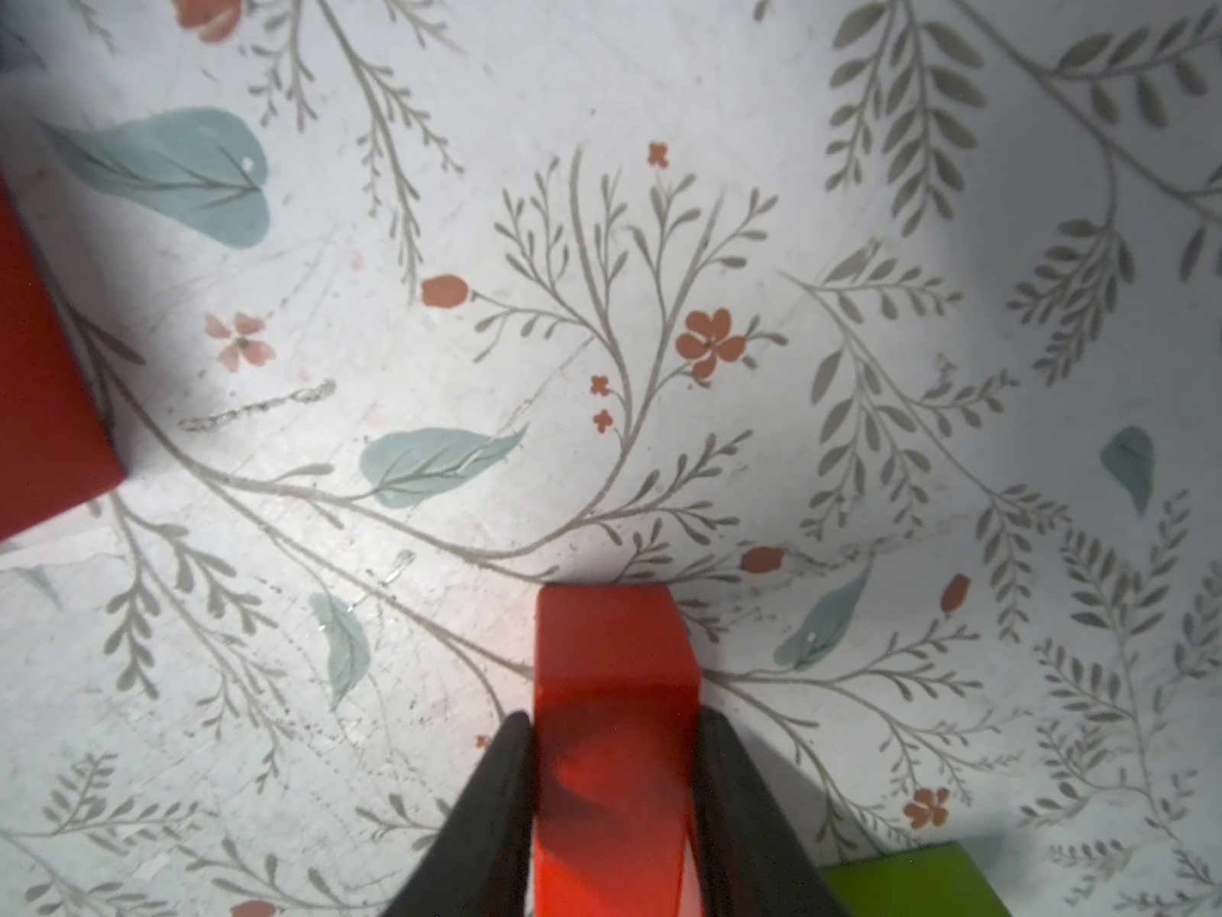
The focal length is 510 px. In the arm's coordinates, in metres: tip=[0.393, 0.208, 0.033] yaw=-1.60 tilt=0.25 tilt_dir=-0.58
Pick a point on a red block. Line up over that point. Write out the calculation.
Red block: at (612, 643)
Where the gripper would land: (622, 742)
Offset right in the picture ~ -0.002 m
Offset up in the picture ~ 0.018 m
Picture right, in the arm's axes = (cos(yaw), sin(yaw)) = (cos(-1.60), sin(-1.60)) = (-0.029, -1.000)
Picture up, in the arm's axes = (-sin(yaw), cos(yaw)) = (1.000, -0.029)
Move = offset right * picture right + offset up * picture up = -0.002 * (-0.029, -1.000) + 0.018 * (1.000, -0.029) = (0.018, 0.001) m
New position = tip + move = (0.393, 0.208) + (0.018, 0.001) = (0.411, 0.209) m
Distance to move = sqrt(0.018**2 + 0.001**2) = 0.018 m
Lined up to begin with (within 0.02 m)? 0.018 < 0.02, so yes
